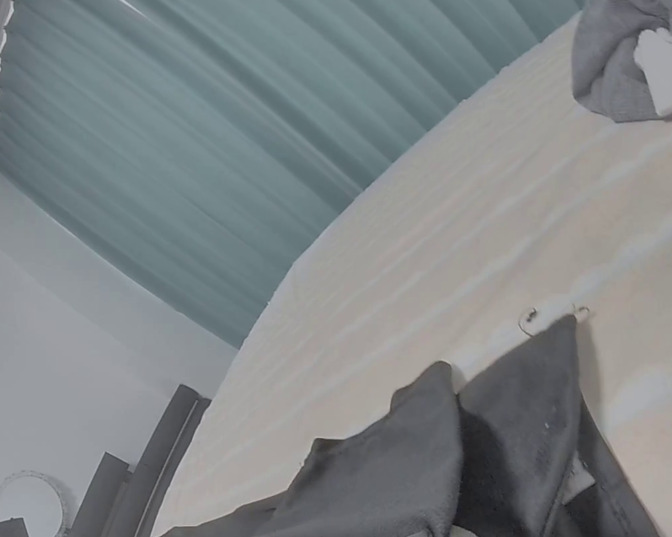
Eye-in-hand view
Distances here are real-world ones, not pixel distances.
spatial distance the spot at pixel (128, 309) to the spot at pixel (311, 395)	8.2 ft
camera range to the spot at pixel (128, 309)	7.8 ft
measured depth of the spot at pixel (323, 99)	4.9 ft
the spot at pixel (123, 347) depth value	7.4 ft
